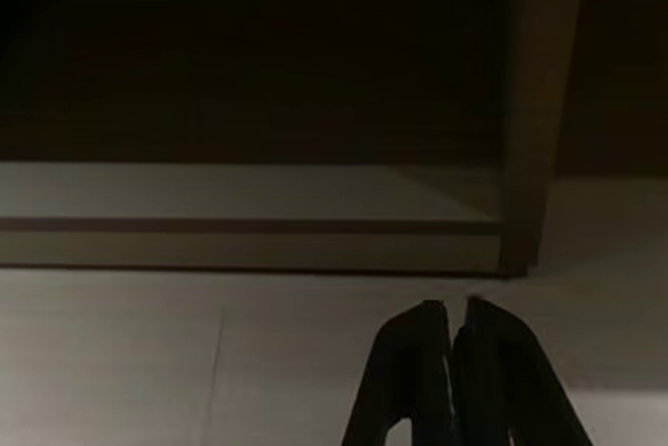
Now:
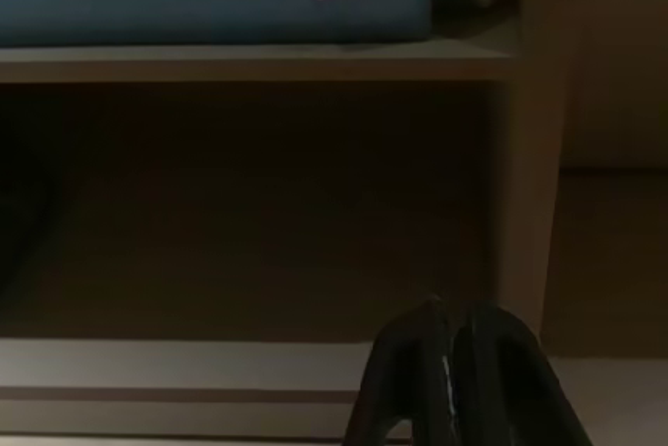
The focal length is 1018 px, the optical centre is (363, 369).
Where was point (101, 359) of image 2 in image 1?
[73, 186]
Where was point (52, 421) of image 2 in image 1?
[24, 254]
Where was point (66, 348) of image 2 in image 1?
[33, 173]
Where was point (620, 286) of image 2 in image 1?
[642, 93]
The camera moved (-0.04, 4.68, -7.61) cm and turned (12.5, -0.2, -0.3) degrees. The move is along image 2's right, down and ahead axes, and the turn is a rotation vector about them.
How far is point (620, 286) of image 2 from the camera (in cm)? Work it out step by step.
Same point in image 1: (642, 93)
Lens distortion: small
Corrected for the turn = (642, 93) rotated by (-12.5, 0.2, 0.3) degrees = (637, 323)
Shift in y = 323 - 286 = 37 px
Pixels from centre = 323 - 369 = -46 px
Depth = (focal length · move down - pixels from centre · move ahead) / shift = (1018 · 4.68 - (-46) · (-7.61)) / 37 = (4764.24 - 350.06) / 37 = 4414.18 / 37 = 119.3 cm
